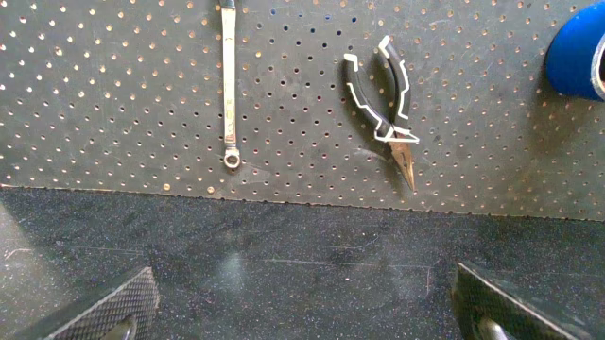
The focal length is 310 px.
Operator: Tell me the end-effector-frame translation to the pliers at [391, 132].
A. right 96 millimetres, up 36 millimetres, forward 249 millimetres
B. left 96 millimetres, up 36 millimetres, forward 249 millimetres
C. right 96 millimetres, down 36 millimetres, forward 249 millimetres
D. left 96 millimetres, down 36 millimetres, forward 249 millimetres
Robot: C
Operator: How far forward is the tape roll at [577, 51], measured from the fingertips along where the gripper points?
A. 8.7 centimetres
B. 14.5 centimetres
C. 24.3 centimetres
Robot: C
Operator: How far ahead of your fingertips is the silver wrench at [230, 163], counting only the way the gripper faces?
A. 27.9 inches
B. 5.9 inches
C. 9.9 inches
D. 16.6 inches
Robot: C
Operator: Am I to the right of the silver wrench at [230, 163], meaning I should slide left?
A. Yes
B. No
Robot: A
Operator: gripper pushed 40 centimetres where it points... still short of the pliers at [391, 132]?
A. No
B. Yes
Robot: A
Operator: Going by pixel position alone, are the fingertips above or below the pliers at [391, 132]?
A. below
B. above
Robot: A
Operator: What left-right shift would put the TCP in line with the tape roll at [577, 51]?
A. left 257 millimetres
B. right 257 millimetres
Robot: B
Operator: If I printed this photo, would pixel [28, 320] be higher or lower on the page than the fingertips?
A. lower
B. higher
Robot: A
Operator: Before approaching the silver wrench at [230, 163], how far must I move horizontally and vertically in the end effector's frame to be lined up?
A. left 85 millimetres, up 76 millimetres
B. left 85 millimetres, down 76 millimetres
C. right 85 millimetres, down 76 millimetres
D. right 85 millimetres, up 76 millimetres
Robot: B
